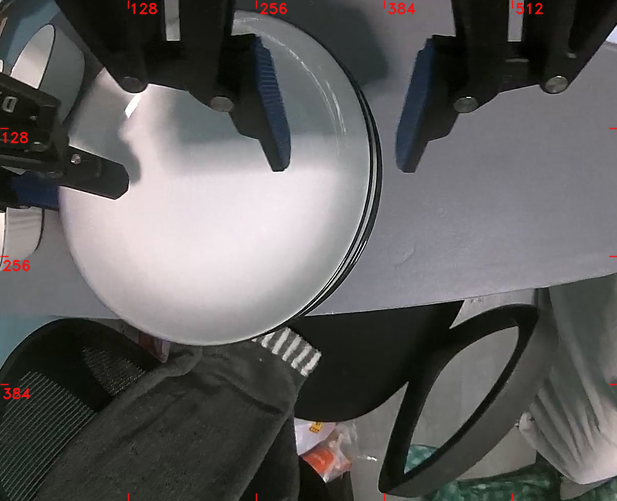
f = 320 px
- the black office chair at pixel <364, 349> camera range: 0.386m
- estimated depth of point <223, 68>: 0.070m
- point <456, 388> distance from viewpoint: 0.807m
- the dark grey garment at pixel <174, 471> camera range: 0.255m
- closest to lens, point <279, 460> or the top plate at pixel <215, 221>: the top plate at pixel <215, 221>
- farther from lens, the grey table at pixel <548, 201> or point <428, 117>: the grey table at pixel <548, 201>
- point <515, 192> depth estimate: 0.147m
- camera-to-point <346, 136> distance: 0.123m
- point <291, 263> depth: 0.135m
